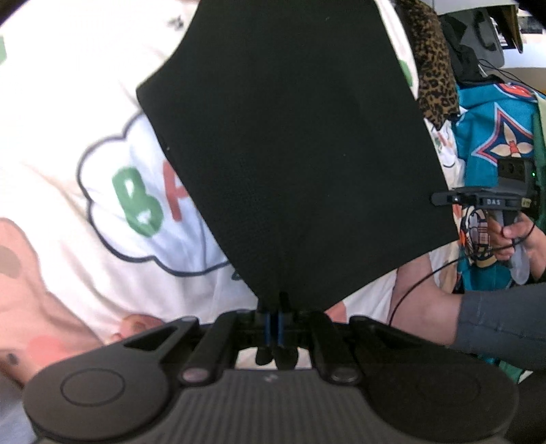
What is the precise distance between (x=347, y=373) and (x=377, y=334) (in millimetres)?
33

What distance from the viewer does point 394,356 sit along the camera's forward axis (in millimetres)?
68

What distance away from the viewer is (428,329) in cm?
30.7

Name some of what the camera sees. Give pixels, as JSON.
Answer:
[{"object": "black garment", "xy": [290, 153]}, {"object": "white blanket", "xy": [84, 101]}, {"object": "teal patterned garment", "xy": [495, 136]}]

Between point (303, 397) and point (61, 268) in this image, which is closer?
point (303, 397)

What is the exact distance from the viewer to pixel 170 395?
5.2 cm

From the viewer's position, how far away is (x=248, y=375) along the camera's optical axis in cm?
6.0

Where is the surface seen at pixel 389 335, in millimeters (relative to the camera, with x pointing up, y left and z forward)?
(-37, -45, 84)

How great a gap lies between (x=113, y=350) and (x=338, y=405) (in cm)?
7.2

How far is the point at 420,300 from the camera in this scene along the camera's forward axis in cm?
32.7

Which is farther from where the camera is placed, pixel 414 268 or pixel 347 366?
pixel 414 268

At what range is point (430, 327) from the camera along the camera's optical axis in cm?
30.6

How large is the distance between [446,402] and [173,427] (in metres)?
0.066

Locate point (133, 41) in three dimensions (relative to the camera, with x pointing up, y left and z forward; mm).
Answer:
(165, 116, 139)

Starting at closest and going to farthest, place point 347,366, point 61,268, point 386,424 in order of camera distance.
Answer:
point 386,424 → point 347,366 → point 61,268

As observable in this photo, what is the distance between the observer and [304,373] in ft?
0.197

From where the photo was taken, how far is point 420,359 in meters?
0.063

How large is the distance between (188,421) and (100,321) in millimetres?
196
